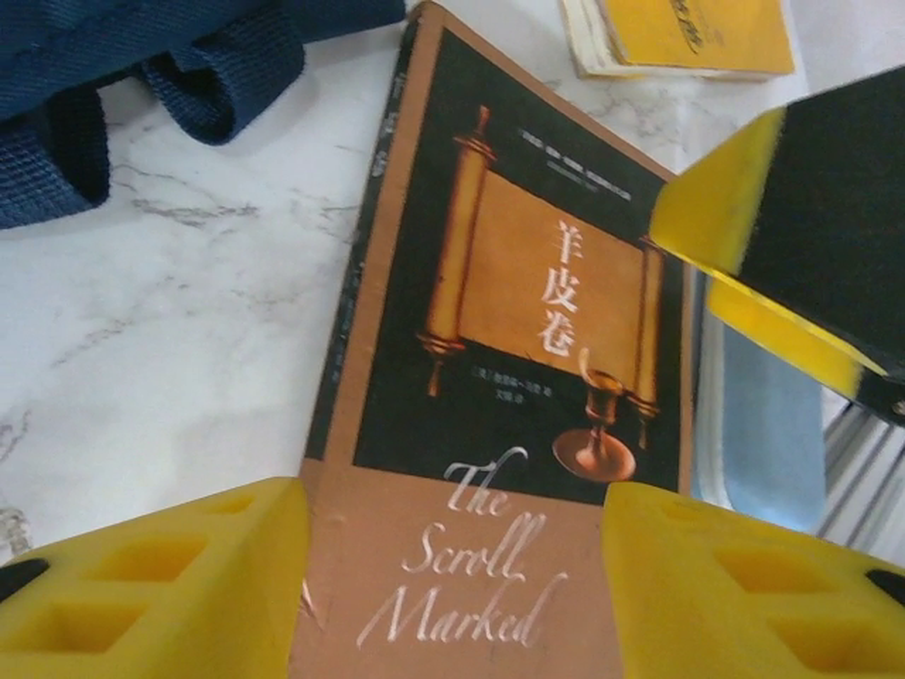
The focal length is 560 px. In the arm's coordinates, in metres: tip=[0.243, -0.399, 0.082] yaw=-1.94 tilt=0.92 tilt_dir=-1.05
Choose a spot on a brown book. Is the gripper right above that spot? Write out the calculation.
Brown book: pixel (506, 375)
Where the gripper would land: (313, 480)
Offset right in the picture ≈ 0.063 m
Offset up in the picture ≈ 0.030 m
Picture right, in the arm's axes = (cos(yaw), sin(yaw)) = (cos(-1.94), sin(-1.94)) = (-0.361, -0.933)
Picture up, in the arm's axes = (-sin(yaw), cos(yaw)) = (0.933, -0.361)
Move = offset right · picture right + offset up · picture up = 0.063 · (-0.361, -0.933) + 0.030 · (0.933, -0.361) = (0.005, -0.070) m
New position = tip + move = (0.243, -0.399) + (0.005, -0.070) = (0.248, -0.469) m
Distance to move = √(0.005² + (-0.070)²) = 0.070 m
Lined up (within 0.02 m)? 0.070 ≥ 0.02, so no
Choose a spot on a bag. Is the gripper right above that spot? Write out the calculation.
Bag: pixel (215, 60)
Where the gripper would land: (313, 480)
Offset right in the picture ≈ -0.033 m
Offset up in the picture ≈ 0.094 m
Picture right, in the arm's axes = (cos(yaw), sin(yaw)) = (cos(-1.94), sin(-1.94)) = (-0.361, -0.933)
Picture up, in the arm's axes = (-sin(yaw), cos(yaw)) = (0.933, -0.361)
Move = offset right · picture right + offset up · picture up = -0.033 · (-0.361, -0.933) + 0.094 · (0.933, -0.361) = (0.100, -0.003) m
New position = tip + move = (0.243, -0.399) + (0.100, -0.003) = (0.343, -0.402) m
Distance to move = √(0.100² + (-0.003)²) = 0.100 m
Lined up (within 0.02 m)? 0.100 ≥ 0.02, so no
